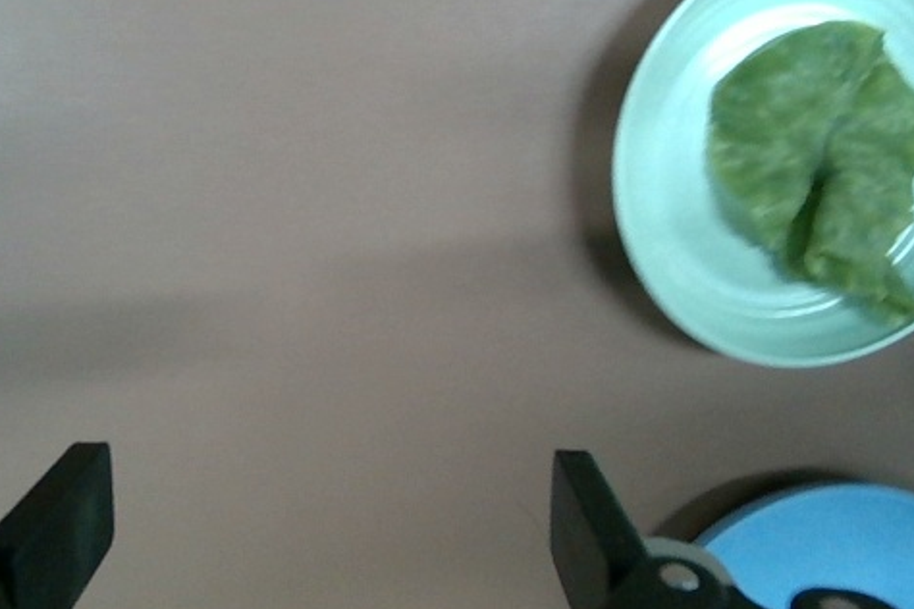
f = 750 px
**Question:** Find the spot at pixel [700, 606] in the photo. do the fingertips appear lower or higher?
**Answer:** higher

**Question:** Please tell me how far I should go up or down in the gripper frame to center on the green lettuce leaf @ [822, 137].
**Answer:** up: 76 mm

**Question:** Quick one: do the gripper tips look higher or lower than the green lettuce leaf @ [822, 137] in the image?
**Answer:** lower

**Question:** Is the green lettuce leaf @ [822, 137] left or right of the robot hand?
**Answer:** right

